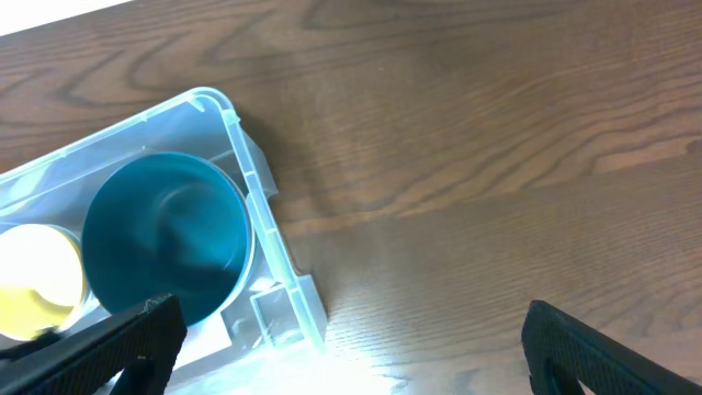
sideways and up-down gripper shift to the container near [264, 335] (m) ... left 0.10, then down 0.25
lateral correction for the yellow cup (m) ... left 0.33
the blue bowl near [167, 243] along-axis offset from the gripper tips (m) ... 0.26
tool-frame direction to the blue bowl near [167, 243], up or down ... down
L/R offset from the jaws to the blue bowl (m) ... left 0.20
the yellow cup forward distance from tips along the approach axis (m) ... 0.23
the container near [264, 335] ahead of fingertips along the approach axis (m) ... 0.23
